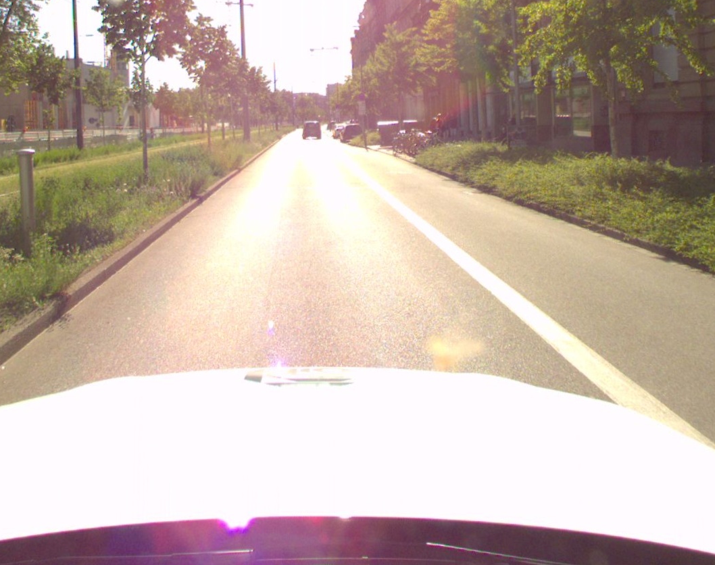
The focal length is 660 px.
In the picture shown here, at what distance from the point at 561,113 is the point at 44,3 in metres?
45.4

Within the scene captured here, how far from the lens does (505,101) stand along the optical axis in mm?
36505

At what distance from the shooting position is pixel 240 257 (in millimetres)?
7661

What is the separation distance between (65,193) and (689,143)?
1608 centimetres

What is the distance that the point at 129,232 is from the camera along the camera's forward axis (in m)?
8.67

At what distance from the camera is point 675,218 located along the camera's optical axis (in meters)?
8.59

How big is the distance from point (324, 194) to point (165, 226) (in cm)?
539

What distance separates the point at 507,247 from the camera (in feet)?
27.8

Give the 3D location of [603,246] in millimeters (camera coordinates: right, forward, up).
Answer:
(3031, 8729, 500)

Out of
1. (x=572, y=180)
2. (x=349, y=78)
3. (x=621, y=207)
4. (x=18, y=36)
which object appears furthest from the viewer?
(x=349, y=78)

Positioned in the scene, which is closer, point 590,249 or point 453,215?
point 590,249

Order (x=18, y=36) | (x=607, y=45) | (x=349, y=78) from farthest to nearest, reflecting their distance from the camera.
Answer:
1. (x=349, y=78)
2. (x=18, y=36)
3. (x=607, y=45)

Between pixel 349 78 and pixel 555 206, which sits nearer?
pixel 555 206

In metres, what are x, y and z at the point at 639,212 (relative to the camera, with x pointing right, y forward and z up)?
(3.80, 9.48, 1.00)

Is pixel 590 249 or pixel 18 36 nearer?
pixel 590 249

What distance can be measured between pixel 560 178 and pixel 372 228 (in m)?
4.49

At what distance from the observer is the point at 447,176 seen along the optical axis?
19390 mm

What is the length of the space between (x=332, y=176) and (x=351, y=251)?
11407mm

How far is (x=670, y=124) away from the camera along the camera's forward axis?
19511 mm

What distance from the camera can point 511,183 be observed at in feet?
45.4

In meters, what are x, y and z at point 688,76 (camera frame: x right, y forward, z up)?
(8.92, 18.08, 5.54)

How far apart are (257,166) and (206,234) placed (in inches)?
588

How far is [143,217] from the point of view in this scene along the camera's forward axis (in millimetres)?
9834
